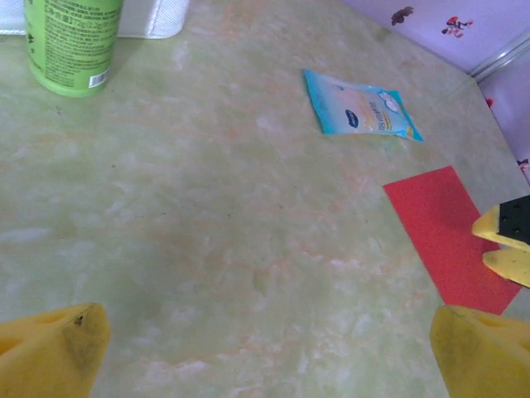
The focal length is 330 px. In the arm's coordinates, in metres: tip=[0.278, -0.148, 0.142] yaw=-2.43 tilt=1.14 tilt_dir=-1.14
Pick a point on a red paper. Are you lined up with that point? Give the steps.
Red paper: at (433, 205)
Spot straight below the gripper: (156, 346)
Offset right in the image ≈ 0.322 m
Offset up in the image ≈ 0.195 m
Image right, in the arm's axes = (cos(yaw), sin(yaw)) = (cos(-2.43), sin(-2.43)) = (-0.757, -0.653)
Image up, in the arm's axes = (-sin(yaw), cos(yaw)) = (0.653, -0.757)
Move = offset right * image right + offset up * image up = 0.322 * (-0.757, -0.653) + 0.195 * (0.653, -0.757) = (-0.116, -0.358) m
New position = tip + move = (0.278, -0.148) + (-0.116, -0.358) = (0.162, -0.506) m
Length of the move = sqrt((-0.116)^2 + (-0.358)^2) = 0.376 m
Lined up (within 0.02 m)? 0.376 >= 0.02, so no
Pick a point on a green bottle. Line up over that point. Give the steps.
Green bottle: at (70, 33)
Spot straight below the gripper: (156, 346)
Offset right in the image ≈ -0.094 m
Offset up in the image ≈ 0.150 m
Image right, in the arm's axes = (cos(yaw), sin(yaw)) = (cos(-2.43), sin(-2.43)) = (-0.757, -0.653)
Image up, in the arm's axes = (-sin(yaw), cos(yaw)) = (0.653, -0.757)
Move = offset right * image right + offset up * image up = -0.094 * (-0.757, -0.653) + 0.150 * (0.653, -0.757) = (0.169, -0.052) m
New position = tip + move = (0.278, -0.148) + (0.169, -0.052) = (0.447, -0.200) m
Length of the move = sqrt(0.169^2 + (-0.052)^2) = 0.177 m
Already lined up (within 0.02 m)? 0.177 >= 0.02, so no
